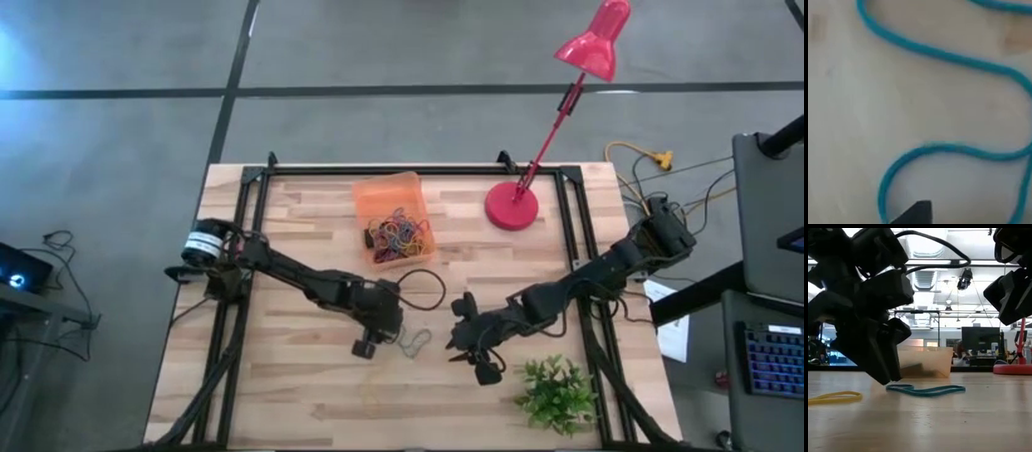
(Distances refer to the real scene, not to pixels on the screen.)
Can you estimate how far the spot at (977, 156) is from the spot at (880, 140)?
Answer: Around 0.029 m.
Depth to the spot at (841, 102), please.
Answer: Approximately 0.122 m.
depth from camera for the spot at (939, 158)
Answer: Around 0.115 m.
Find the distance between the spot at (881, 97) and the camera.
Answer: The spot at (881, 97) sits about 0.122 m away.
Please report the distance between the lens and the spot at (928, 125).
Answer: Looks like 0.119 m.
If I drew a straight line from the spot at (939, 158) to the spot at (841, 102), how long would it be?
Answer: I get 0.034 m.
The spot at (924, 174) — depth?
Answer: 0.114 m from the camera.
